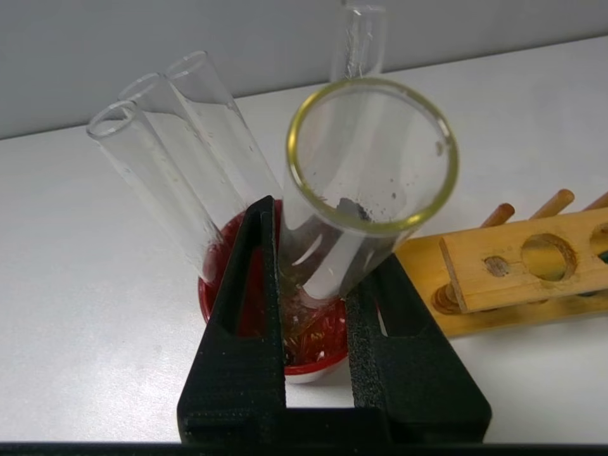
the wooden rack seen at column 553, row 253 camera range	193 millimetres
